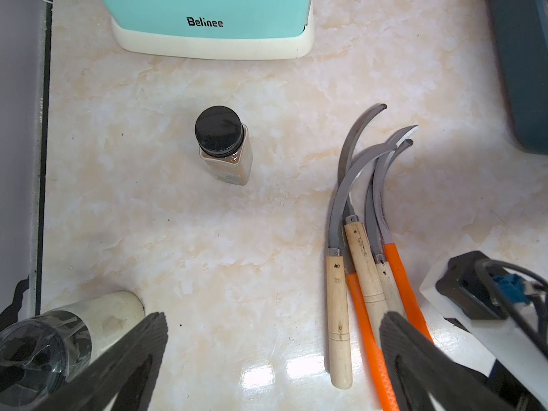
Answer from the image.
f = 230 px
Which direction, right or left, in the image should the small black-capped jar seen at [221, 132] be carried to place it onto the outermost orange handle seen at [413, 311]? right
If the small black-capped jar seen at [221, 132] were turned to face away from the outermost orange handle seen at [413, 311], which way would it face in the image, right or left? left
